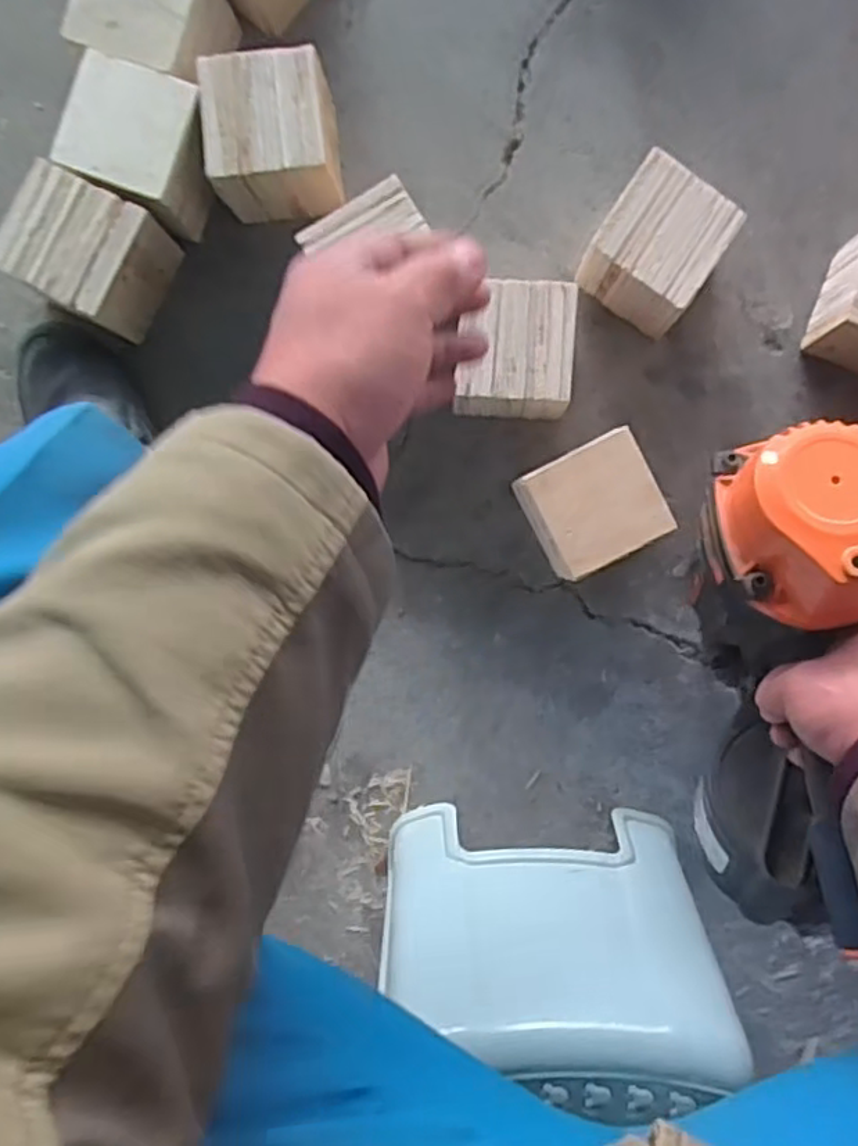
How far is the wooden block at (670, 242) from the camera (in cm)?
67.7
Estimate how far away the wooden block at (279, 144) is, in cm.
67.4
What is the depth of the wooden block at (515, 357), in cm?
67.6
